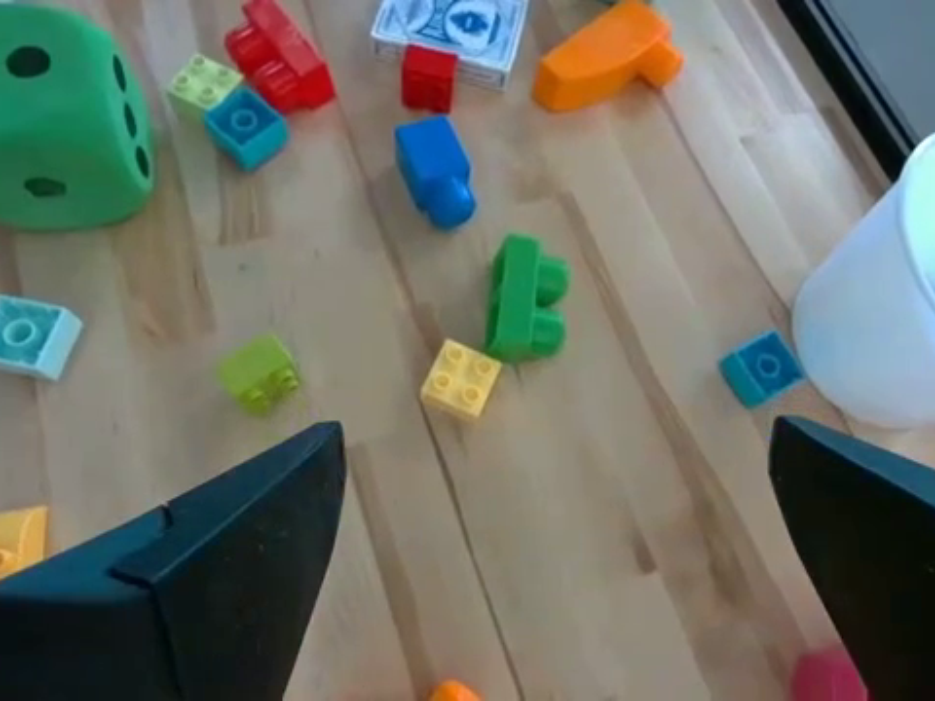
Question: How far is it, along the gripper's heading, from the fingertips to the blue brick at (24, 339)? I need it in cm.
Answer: 19 cm

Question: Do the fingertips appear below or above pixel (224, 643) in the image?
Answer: above

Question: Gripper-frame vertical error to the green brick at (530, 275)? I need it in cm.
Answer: 3 cm down

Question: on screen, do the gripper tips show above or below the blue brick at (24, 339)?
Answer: below

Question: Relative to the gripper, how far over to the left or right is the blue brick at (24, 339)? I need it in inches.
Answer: 10 in to the left

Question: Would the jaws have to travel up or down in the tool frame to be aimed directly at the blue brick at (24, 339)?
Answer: down

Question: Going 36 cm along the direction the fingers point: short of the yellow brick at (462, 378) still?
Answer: no

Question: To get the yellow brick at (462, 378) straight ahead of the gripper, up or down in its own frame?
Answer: down

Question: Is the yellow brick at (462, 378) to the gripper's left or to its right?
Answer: left

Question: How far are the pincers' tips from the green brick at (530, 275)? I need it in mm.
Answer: 236 mm

